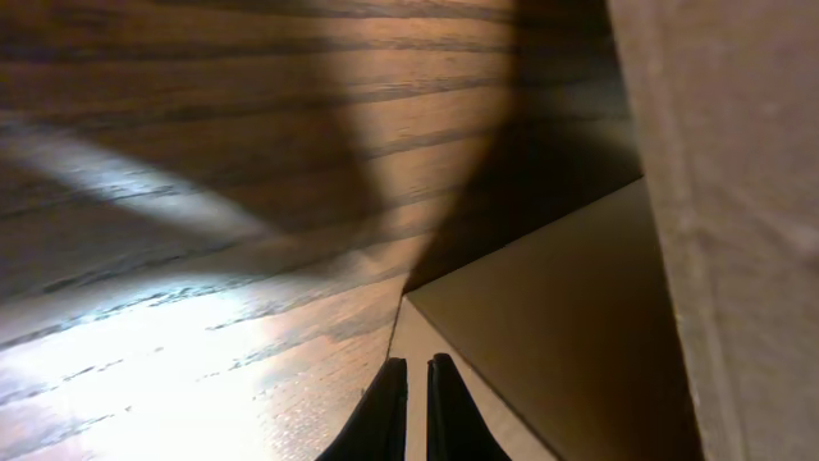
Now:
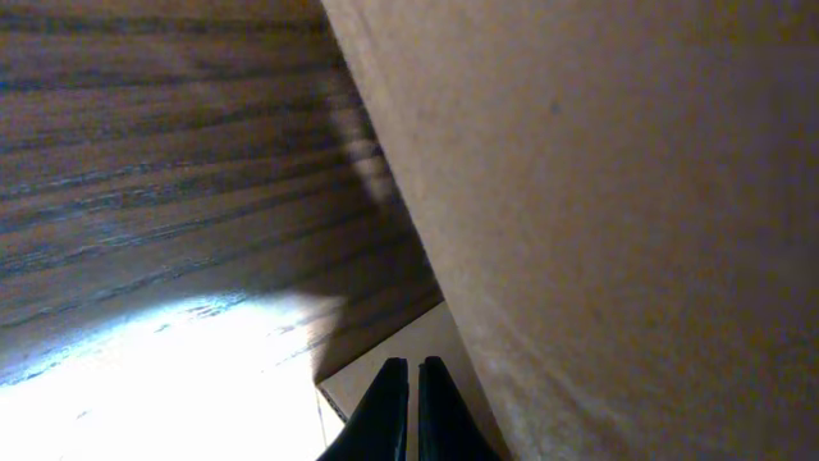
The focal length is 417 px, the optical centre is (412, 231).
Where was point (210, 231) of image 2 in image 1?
[231, 65]
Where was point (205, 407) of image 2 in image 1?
[208, 304]
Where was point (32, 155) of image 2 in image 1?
out of view
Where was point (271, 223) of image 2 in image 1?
[306, 76]
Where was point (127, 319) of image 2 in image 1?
[119, 166]
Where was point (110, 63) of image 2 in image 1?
out of view
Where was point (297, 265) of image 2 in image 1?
[329, 144]
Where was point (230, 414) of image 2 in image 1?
[236, 317]
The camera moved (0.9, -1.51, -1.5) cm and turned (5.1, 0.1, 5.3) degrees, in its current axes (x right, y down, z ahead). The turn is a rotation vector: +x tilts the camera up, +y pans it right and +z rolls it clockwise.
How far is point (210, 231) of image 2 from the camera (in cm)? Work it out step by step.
In image 1: (231, 65)
Lens distortion: small
Without the rotation = (231, 65) rotated by (-5.1, -0.1, -5.3) degrees = (223, 123)
Parallax in y = 123 - 231 = -108 px
Pixels from centre = 123 - 231 = -108 px
Depth = (focal length * move down - pixels from centre * move ahead) / parallax = (417 * (-1.51) - (-108) * (-1.5)) / (-108) = (-629.67 - 162) / (-108) = -791.67 / (-108) = 7.3 cm
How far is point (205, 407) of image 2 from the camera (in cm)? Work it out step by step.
In image 1: (208, 304)
Lens distortion: small
Without the rotation = (208, 304) rotated by (-5.1, -0.1, -5.3) degrees = (212, 362)
Parallax in y = 362 - 407 = -45 px
Pixels from centre = 362 - 231 = 131 px
Depth = (focal length * move down - pixels from centre * move ahead) / parallax = (417 * (-1.51) - 131 * (-1.5)) / (-45) = (-629.67 - (-196.5)) / (-45) = -433.17 / (-45) = 9.6 cm
